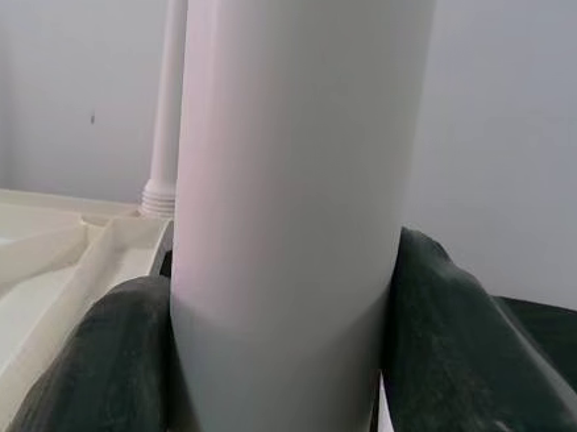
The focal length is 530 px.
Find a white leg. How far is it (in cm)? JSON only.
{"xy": [310, 17], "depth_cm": 6.6}
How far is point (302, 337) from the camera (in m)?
0.073
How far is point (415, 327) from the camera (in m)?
0.071
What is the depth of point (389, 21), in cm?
6.7
